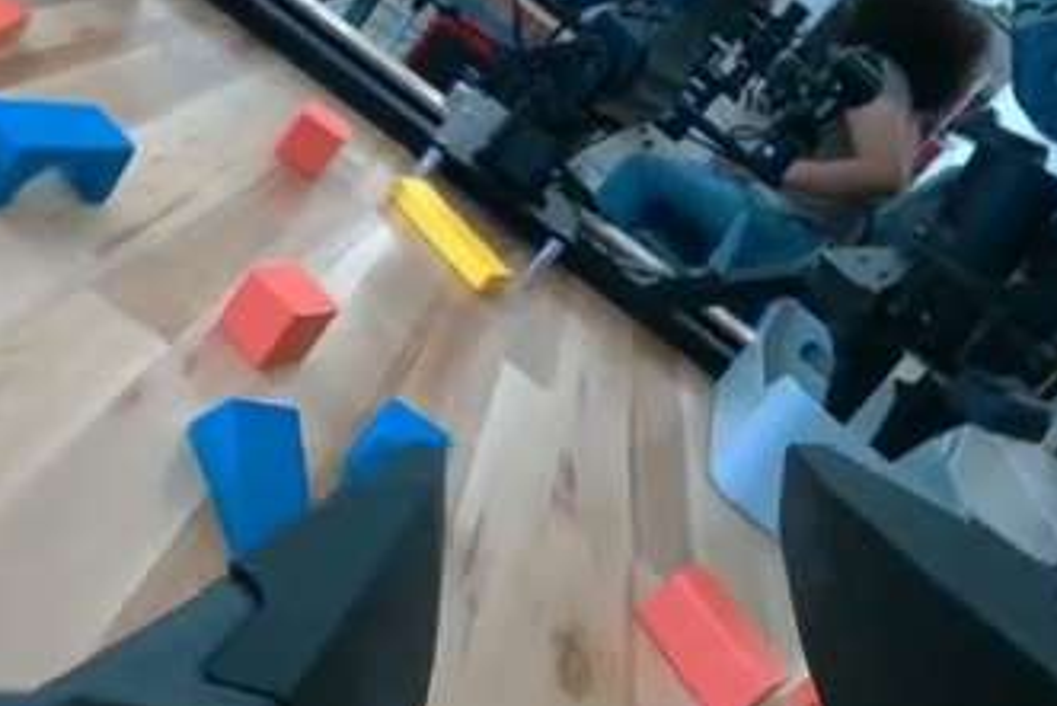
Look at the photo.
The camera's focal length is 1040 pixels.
Hey, how wide's the red-orange cube at pixel column 279, row 317?
4.0 centimeters
So how far is the red-orange cube at pixel column 279, row 317 from the blue bar-shaped block at pixel column 391, row 420?
6.3 centimeters
How far away does the blue bar-shaped block at pixel column 391, row 420 sit from the point where this was shot?
40.1 centimeters
